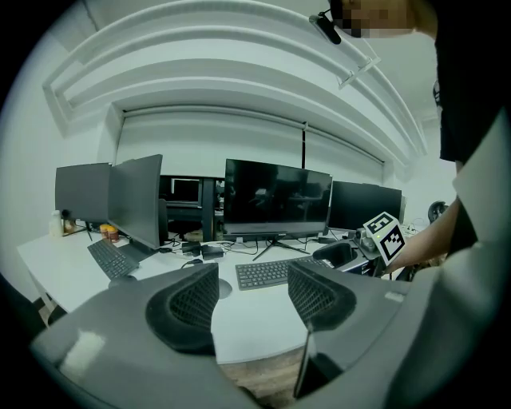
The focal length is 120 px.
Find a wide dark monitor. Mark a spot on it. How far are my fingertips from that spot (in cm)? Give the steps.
Where the fingertips would meet: pixel (262, 259), depth ≈ 11.0 cm
Wide dark monitor: pixel (270, 200), depth ≈ 58.5 cm
Forward = object depth - fingertip depth = 58.5 - 11.0 = 47.5 cm
Right of the fingertips ≈ 6.8 cm
Down from the fingertips ≈ -6.7 cm
Straight-line distance = sqrt(forward^2 + right^2 + down^2) = sqrt(47.5^2 + 6.8^2 + (-6.7)^2) = 48.4 cm
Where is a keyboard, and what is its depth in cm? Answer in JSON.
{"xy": [261, 275], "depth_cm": 42.7}
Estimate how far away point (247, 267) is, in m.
0.468
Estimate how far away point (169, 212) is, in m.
0.921
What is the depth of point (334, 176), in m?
1.179
